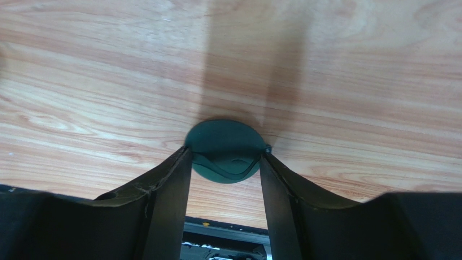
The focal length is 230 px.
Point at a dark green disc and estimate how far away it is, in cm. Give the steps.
Pixel: (222, 141)
Endpoints: (193, 127), (255, 172)
Size in pixels = √((255 - 193)² + (172 - 127)²) = 77 px
Actual size ≈ 5.1 cm
Depth = focal length · actual size / size in pixels = 230 · 5.1 / 77 = 15.2 cm
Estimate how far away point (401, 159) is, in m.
0.148
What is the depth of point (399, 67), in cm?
11.6
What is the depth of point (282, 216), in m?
0.091
